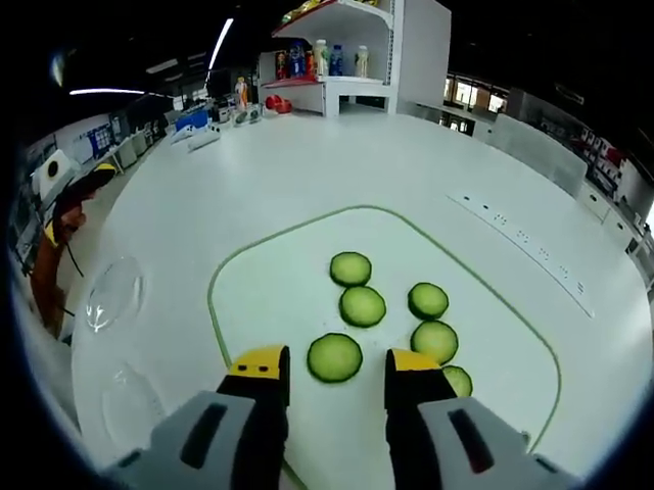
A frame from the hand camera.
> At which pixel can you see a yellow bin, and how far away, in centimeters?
Not found
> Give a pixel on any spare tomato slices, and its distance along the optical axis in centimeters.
Not in view
